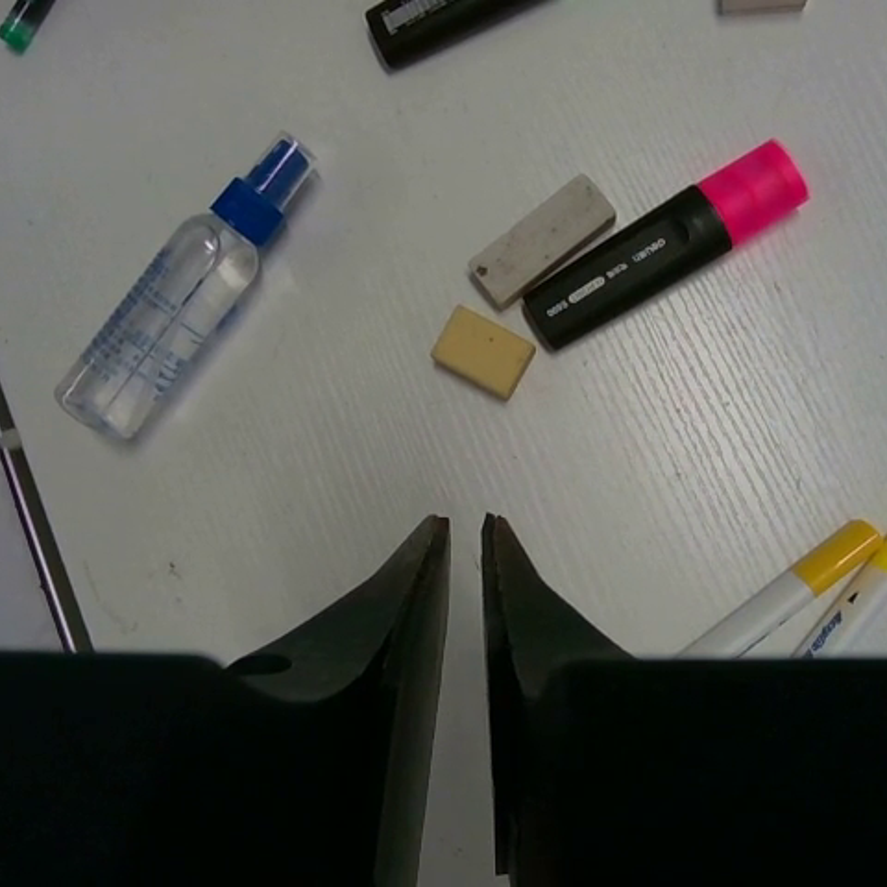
[request] If I'm looking through this camera, how far away is the tan eraser seen at (477, 350)?
[reply] Approx. 262 millimeters
[request] For a 50 millimeters opening, is the pink-capped highlighter narrow enough? (yes/no)
[reply] Yes
[request] Not the length, the width: how wide is the grey-white eraser seen at (575, 213)?
[reply] Approx. 22 millimeters
[request] Determine the physical width of the tan eraser seen at (477, 350).
[reply] Approx. 22 millimeters
[request] What is the true 3D distance from the pink-capped highlighter seen at (719, 213) to the grey-white eraser seen at (575, 213)?
[reply] Approx. 50 millimeters
[request] Report the depth value at the pink-capped highlighter.
[reply] Approx. 251 millimeters
